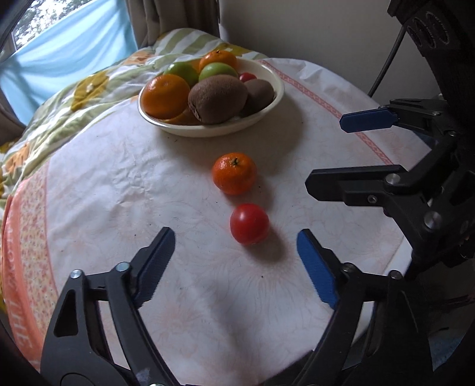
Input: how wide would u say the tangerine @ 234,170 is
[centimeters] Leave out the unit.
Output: 3.8
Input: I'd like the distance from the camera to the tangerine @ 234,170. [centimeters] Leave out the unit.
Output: 14.8
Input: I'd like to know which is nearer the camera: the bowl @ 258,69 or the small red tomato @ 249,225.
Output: small red tomato
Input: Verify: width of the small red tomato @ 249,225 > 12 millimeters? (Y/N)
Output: Y
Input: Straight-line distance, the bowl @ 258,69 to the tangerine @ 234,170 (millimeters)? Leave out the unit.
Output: 200
